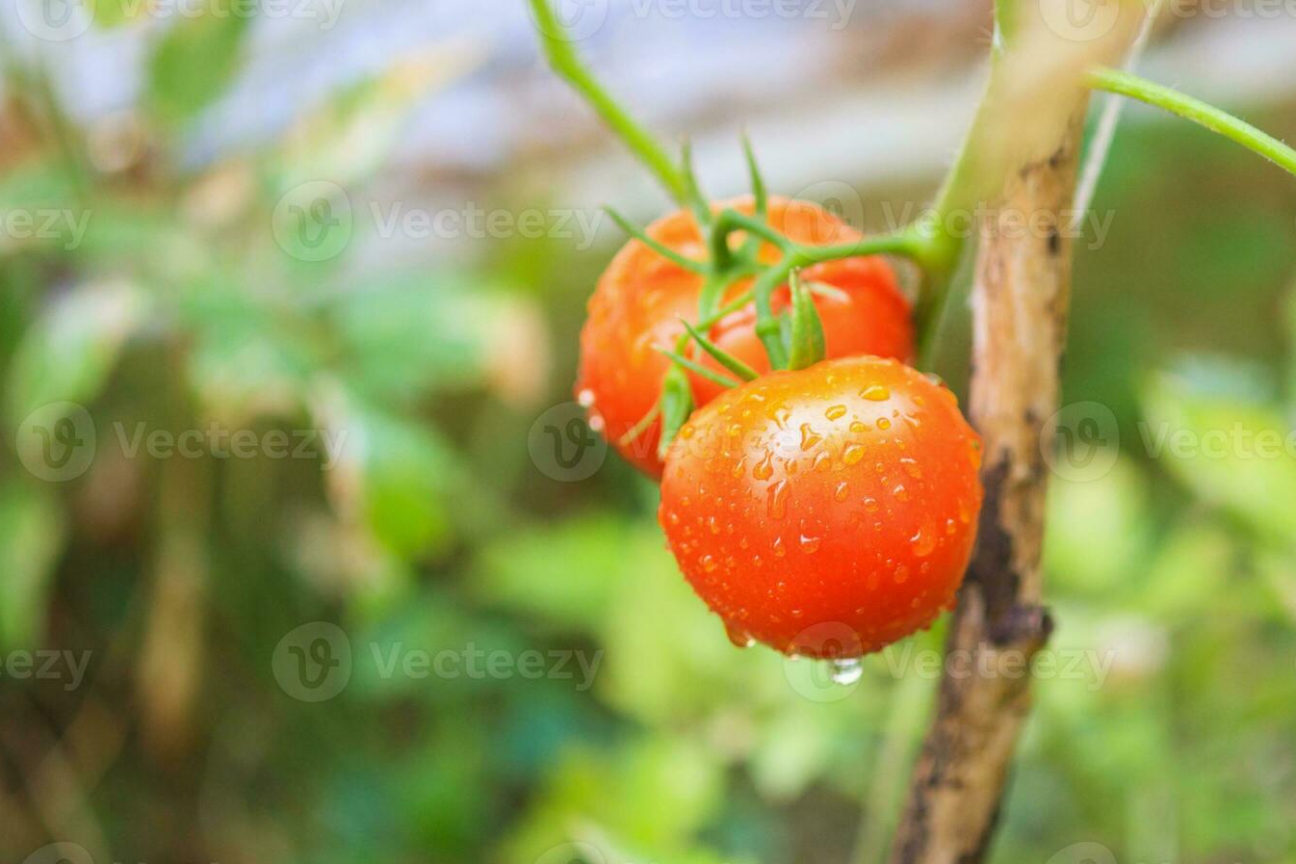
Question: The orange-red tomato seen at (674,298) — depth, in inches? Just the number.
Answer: 13.6

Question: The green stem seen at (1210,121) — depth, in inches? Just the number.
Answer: 11.9

